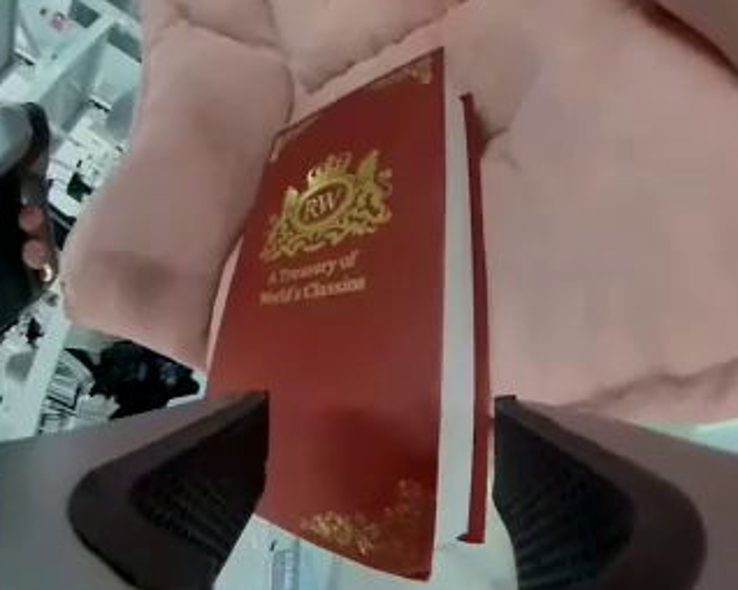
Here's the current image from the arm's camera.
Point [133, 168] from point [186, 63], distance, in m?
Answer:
In the real scene, point [133, 168] and point [186, 63] are separated by 0.164 metres, point to point.
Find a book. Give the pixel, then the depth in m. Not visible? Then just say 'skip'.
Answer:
[349, 293], 0.167 metres
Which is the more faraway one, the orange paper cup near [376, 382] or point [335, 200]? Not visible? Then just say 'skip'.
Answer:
skip
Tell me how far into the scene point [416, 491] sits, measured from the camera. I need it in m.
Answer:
Point [416, 491] sits 0.117 metres from the camera.
